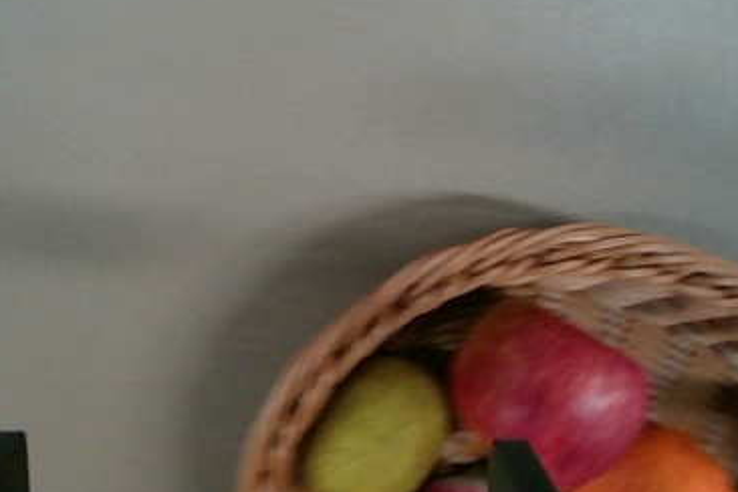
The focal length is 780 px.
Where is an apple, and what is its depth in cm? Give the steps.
Location: (549, 388)
Edge pixels: (462, 347), (631, 444)
Apparent span = √((631 - 462)² + (444 - 347)²) = 195 px
Real span ≈ 7.0 cm
Depth = focal length × real span / apparent span = 780 × 7.0 / 195 = 28.0 cm
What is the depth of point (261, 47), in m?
0.324
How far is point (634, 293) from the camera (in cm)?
32.4
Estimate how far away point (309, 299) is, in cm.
35.2
